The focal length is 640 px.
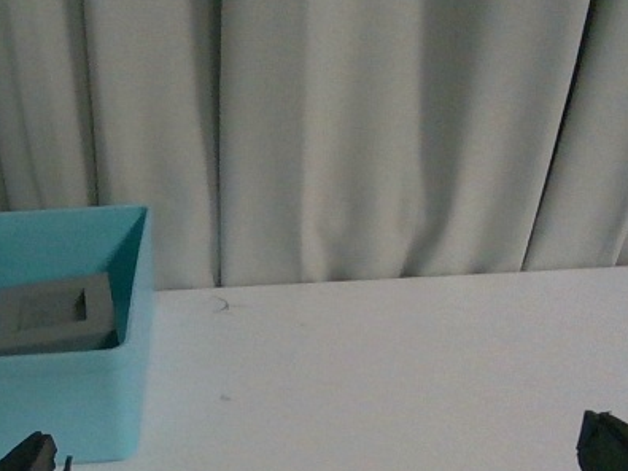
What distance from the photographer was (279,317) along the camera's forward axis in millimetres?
607

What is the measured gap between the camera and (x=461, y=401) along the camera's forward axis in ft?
1.672

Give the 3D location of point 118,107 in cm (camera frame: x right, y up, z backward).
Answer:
(-16.7, 10.9, -53.5)

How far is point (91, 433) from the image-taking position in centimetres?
40.8

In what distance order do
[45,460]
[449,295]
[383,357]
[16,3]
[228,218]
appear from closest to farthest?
[45,460]
[16,3]
[383,357]
[228,218]
[449,295]

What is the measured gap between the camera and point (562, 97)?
0.609 m

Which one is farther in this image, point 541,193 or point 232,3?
point 541,193

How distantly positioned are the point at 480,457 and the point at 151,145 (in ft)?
1.226

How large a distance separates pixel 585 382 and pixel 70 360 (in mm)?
412

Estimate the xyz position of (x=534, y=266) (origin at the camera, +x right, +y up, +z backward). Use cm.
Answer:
(23.6, -3.5, -71.0)

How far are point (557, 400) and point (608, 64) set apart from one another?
0.297 metres

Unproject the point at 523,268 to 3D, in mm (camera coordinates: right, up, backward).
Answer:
(224, -37, -710)

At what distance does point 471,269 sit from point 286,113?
0.277 m

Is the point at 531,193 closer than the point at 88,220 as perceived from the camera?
No

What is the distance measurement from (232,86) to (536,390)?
354mm

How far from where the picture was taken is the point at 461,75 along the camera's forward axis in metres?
0.591

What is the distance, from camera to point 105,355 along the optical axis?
0.376 meters

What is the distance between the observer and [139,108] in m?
0.544

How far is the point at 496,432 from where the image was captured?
1.580 feet

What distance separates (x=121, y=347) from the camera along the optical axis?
379 mm

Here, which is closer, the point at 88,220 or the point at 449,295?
the point at 88,220

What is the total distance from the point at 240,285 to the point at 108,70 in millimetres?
251

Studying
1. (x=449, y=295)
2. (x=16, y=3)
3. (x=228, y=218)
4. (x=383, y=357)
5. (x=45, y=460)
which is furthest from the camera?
(x=449, y=295)
